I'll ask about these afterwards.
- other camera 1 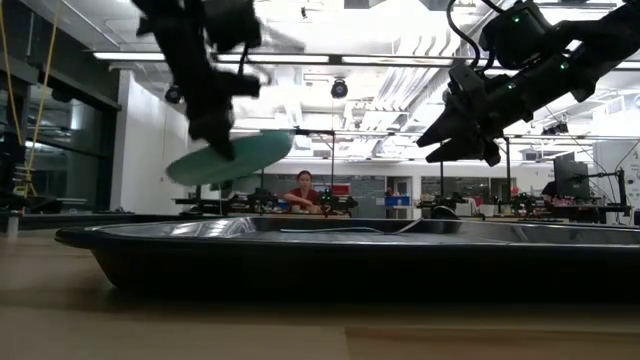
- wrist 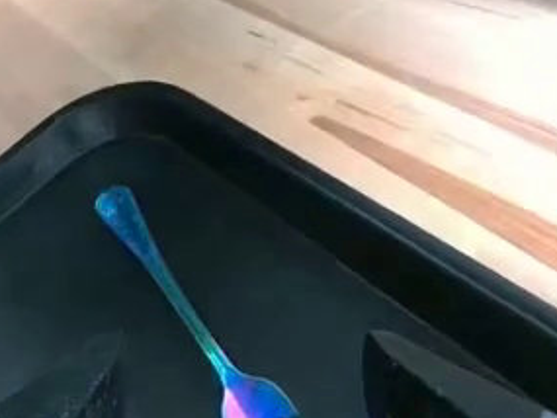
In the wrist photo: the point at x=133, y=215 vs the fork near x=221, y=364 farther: the point at x=133, y=215
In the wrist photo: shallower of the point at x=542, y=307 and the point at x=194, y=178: the point at x=542, y=307
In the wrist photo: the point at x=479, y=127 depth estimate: 29.7 centimetres
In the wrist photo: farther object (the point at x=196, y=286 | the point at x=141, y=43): the point at x=141, y=43
